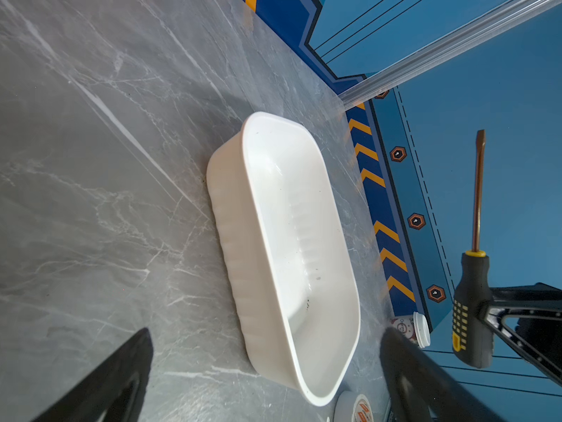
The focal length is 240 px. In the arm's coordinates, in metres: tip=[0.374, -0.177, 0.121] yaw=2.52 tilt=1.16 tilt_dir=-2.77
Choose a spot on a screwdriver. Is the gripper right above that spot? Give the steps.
Screwdriver: pixel (472, 336)
Going straight down, the gripper lands at: (139, 335)
Error right in the picture: about 0.213 m
Error up in the picture: about -0.006 m
Picture right, in the arm's axes = (cos(yaw), sin(yaw)) = (cos(2.52), sin(2.52)) = (-0.813, 0.582)
Picture up, in the arm's axes = (-sin(yaw), cos(yaw)) = (-0.582, -0.813)
Move = error right * picture right + error up * picture up = 0.213 * (-0.813, 0.582) + (-0.006) * (-0.582, -0.813) = (-0.170, 0.129) m
New position = tip + move = (0.374, -0.177) + (-0.170, 0.129) = (0.204, -0.048) m
Length of the move = sqrt((-0.170)^2 + 0.129^2) = 0.213 m
Lined up (within 0.02 m)? 0.213 >= 0.02, so no
